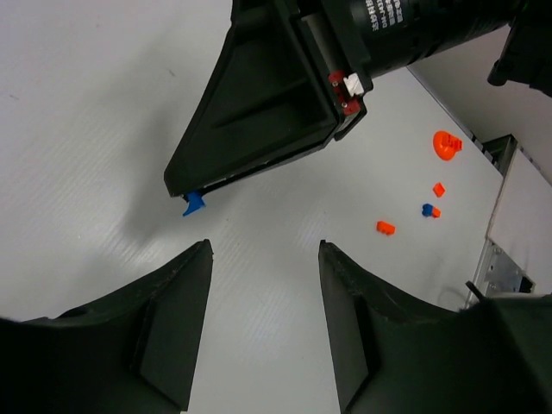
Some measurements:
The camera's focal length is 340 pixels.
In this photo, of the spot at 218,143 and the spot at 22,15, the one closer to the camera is the spot at 218,143.
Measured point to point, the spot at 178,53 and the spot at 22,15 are 12.9 centimetres apart.
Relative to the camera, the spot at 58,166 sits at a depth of 27.8 centimetres.
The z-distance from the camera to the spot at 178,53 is 34.3 centimetres.
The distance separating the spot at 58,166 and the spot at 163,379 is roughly 25.7 centimetres.
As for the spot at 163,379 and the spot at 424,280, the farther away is the spot at 424,280.
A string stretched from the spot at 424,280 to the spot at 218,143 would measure 38.7 centimetres.
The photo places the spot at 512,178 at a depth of 57.0 centimetres.
